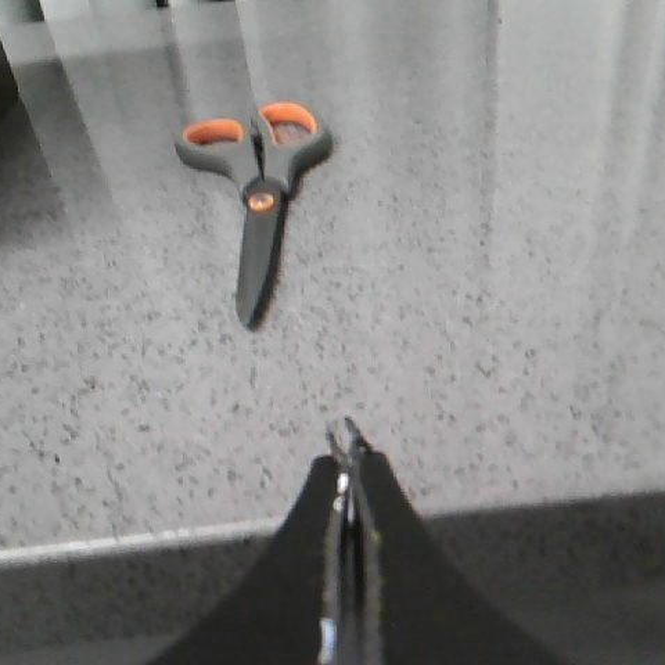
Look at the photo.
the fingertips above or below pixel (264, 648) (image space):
Above.
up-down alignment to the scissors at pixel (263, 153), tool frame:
0.029 m up.
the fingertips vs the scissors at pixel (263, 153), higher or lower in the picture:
Lower.
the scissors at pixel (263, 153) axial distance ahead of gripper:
0.251 m.
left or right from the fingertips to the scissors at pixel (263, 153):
Left.
